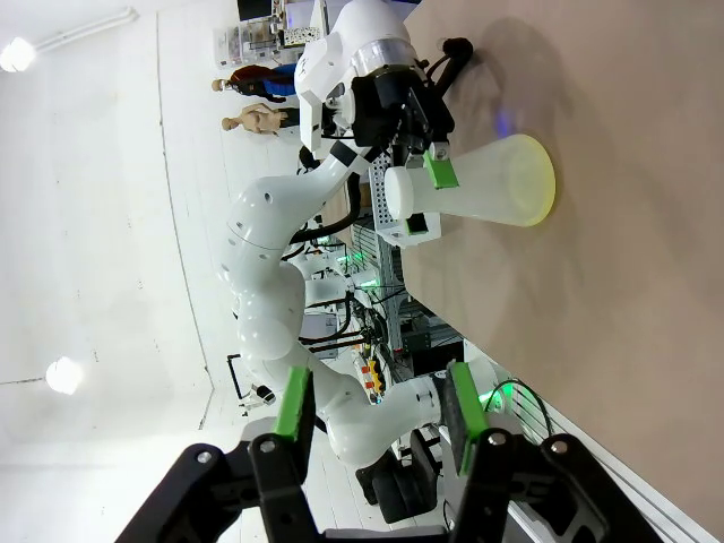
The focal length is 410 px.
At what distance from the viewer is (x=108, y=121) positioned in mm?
3784

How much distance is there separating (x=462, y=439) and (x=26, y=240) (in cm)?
557.4

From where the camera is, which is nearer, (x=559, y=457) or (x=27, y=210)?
(x=559, y=457)

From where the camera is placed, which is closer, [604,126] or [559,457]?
[559,457]

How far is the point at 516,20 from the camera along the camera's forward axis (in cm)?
37.6

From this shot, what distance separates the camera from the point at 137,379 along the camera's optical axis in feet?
14.62

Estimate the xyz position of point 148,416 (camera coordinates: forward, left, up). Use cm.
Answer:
(411.0, 251.5, -161.1)

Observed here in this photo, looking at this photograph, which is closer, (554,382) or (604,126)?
(604,126)

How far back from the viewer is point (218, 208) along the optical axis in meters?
4.33

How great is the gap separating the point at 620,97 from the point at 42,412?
19.507 ft

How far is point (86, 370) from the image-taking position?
4.26 m

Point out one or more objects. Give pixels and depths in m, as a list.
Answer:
- flask (498, 181): 0.407 m

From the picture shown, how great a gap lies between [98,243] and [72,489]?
8.977 feet

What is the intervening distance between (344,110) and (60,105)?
5.11m

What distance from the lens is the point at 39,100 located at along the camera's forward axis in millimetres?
3463

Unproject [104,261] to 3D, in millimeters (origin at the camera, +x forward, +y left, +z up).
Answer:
(4106, 3040, 189)

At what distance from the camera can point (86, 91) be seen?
3623mm

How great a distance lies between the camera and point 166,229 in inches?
166.30
